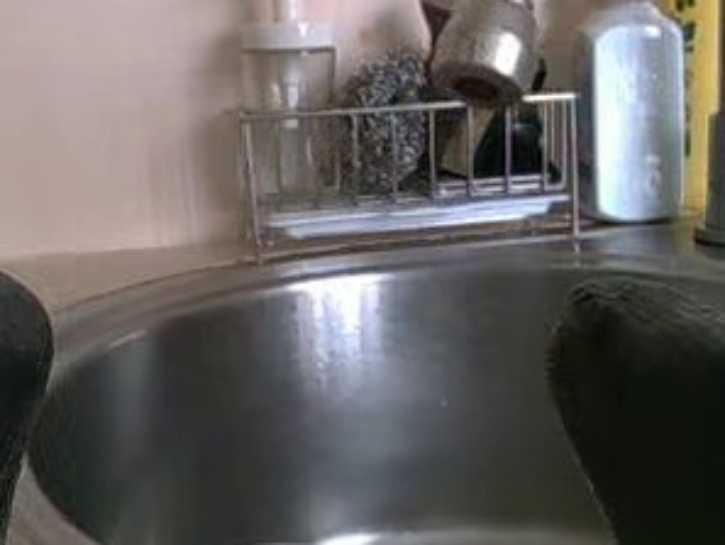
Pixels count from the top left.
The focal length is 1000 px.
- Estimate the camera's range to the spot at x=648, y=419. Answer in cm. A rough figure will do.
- 9cm
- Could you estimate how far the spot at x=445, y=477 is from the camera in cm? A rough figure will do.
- 57cm
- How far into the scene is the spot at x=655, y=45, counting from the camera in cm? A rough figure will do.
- 60cm
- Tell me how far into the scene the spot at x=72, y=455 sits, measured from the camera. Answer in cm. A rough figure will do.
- 41cm
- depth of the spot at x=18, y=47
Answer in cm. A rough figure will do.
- 59cm
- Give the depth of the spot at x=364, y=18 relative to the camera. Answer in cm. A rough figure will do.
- 62cm
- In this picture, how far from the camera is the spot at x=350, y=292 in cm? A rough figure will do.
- 56cm
